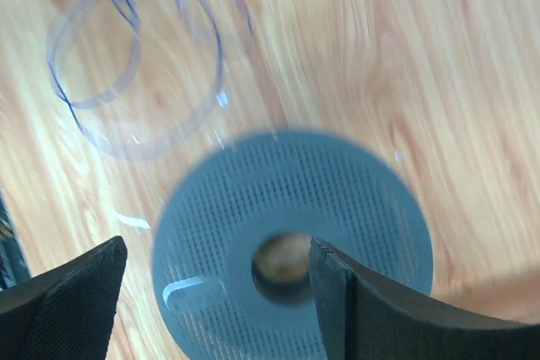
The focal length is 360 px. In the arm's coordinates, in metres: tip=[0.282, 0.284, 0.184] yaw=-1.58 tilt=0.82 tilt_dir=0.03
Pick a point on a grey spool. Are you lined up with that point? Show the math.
Grey spool: at (296, 182)
Spot straight below the gripper: (230, 218)
Offset right in the image ≈ 0.047 m
Offset up in the image ≈ 0.026 m
Image right, in the arm's axes = (cos(yaw), sin(yaw)) = (cos(-1.58), sin(-1.58)) = (-0.009, -1.000)
Image up, in the arm's axes = (-sin(yaw), cos(yaw)) = (1.000, -0.009)
Move = offset right × image right + offset up × image up = 0.047 × (-0.009, -1.000) + 0.026 × (1.000, -0.009) = (0.026, -0.047) m
Goal = tip + move = (0.282, 0.284) + (0.026, -0.047) = (0.308, 0.237) m
Distance to move = √(0.026² + (-0.047)²) = 0.054 m
Lined up (within 0.02 m)? 0.054 ≥ 0.02, so no
